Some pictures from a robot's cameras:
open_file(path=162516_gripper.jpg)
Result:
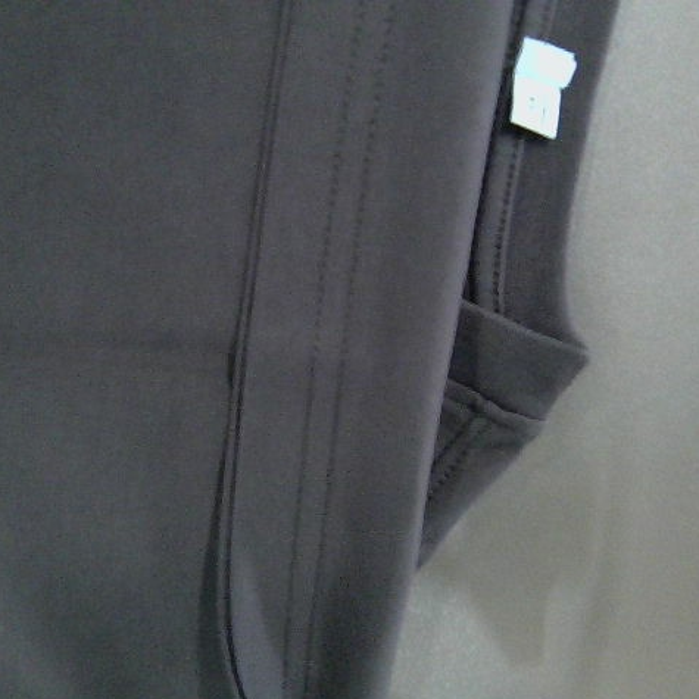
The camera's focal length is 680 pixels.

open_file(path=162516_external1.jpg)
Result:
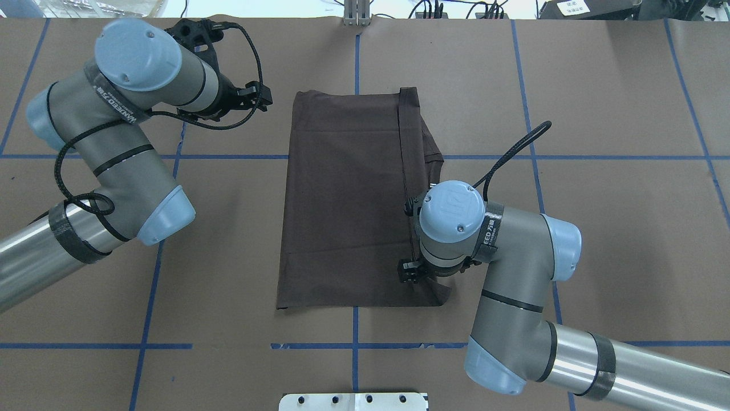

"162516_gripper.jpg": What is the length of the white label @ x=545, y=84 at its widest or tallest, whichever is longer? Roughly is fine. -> 2 cm
